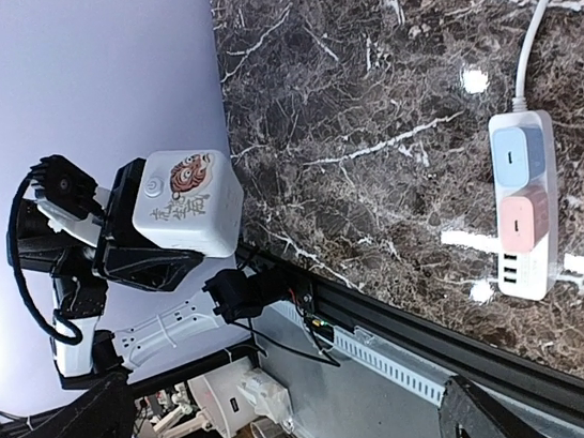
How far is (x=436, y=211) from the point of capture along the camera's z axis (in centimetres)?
37.2

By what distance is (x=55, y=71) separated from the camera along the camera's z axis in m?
0.577

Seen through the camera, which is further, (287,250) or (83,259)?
(287,250)

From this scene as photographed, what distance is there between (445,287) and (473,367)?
104 millimetres

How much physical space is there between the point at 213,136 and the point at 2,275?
544mm

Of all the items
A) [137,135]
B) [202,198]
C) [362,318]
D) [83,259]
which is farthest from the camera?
[137,135]

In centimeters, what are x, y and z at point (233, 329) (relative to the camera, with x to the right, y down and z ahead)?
(-14.8, 28.0, 89.6)

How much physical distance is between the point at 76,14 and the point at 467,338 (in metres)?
0.867

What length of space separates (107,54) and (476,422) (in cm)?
79.6

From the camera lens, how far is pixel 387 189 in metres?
0.424

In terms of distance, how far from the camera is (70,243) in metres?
0.307

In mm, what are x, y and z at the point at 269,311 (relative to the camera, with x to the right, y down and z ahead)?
(-51, 203, 793)

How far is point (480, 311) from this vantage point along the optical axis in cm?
34.8

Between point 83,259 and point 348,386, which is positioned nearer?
point 83,259

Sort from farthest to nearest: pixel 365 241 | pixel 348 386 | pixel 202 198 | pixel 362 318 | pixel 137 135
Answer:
pixel 137 135 > pixel 348 386 > pixel 362 318 > pixel 365 241 > pixel 202 198

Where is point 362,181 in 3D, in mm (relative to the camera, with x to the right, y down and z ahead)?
(89, -47, 458)

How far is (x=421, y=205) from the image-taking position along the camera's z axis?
0.387 m

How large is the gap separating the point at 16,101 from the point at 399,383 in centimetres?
83.1

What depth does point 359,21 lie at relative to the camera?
0.383m

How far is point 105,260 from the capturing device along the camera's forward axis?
270mm

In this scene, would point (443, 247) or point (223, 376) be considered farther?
point (223, 376)

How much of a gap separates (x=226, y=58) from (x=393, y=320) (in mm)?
570

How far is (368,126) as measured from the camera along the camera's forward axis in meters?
0.424
